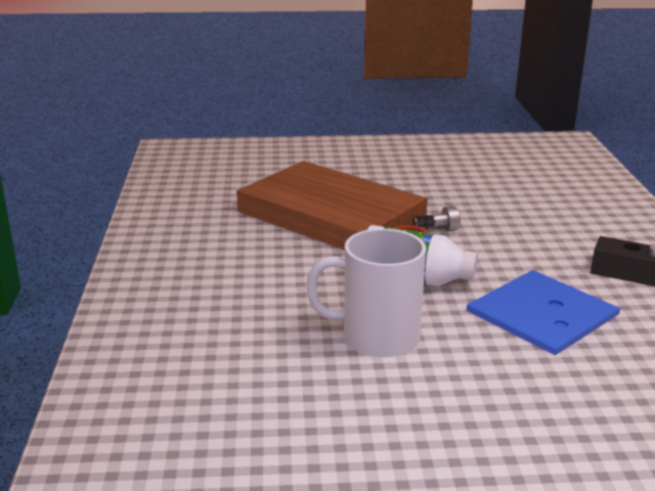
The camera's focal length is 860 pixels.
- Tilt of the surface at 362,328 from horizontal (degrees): 90
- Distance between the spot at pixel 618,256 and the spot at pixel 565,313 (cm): 11.8
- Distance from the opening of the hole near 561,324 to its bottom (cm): 0.3
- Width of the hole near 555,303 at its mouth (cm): 1.5
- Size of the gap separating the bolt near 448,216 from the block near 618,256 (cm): 16.2
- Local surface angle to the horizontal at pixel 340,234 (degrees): 90
